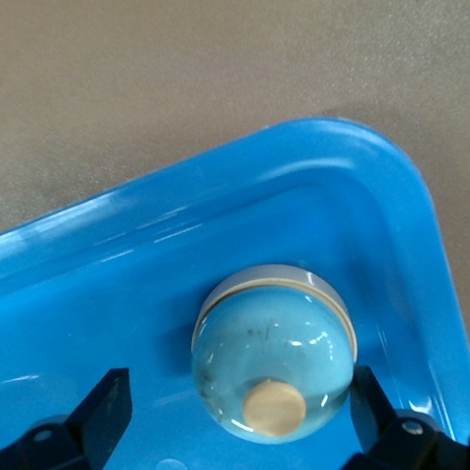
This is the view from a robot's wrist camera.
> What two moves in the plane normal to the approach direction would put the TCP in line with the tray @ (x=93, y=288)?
6.0 centimeters left and 3.9 centimeters up
